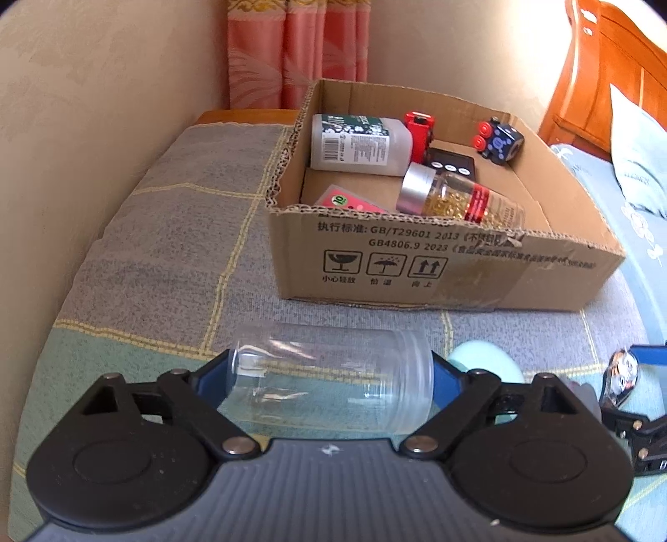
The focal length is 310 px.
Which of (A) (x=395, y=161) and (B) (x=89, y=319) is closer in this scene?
(B) (x=89, y=319)

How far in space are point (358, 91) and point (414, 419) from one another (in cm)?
32.4

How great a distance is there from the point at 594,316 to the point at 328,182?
0.890ft

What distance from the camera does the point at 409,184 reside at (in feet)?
0.663

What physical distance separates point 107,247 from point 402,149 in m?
0.257

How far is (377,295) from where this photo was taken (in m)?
0.188

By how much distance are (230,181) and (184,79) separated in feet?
0.699

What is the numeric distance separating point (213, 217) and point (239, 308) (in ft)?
0.298

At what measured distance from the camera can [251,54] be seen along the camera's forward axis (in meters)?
0.385

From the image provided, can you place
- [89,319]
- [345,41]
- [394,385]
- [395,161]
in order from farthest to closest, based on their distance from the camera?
[345,41]
[395,161]
[89,319]
[394,385]

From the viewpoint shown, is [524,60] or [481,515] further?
[524,60]

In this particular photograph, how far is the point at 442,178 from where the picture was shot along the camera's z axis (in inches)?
7.79

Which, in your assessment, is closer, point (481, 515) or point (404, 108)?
point (481, 515)

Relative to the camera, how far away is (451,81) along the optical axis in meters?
0.838

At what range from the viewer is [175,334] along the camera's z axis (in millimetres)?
179

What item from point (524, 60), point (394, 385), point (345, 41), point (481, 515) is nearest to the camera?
point (481, 515)

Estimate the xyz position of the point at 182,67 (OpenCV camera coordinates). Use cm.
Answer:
(-19.5, -28.2, 30.6)

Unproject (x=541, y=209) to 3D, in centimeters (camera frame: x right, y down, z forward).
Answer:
(21.4, -7.2, 25.6)

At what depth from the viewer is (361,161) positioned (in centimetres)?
23.9

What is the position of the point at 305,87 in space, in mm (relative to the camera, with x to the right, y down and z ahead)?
(-39, -316, 439)

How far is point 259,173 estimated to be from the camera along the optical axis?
0.278 metres

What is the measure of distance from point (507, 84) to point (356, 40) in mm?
638

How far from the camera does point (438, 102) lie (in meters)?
0.300
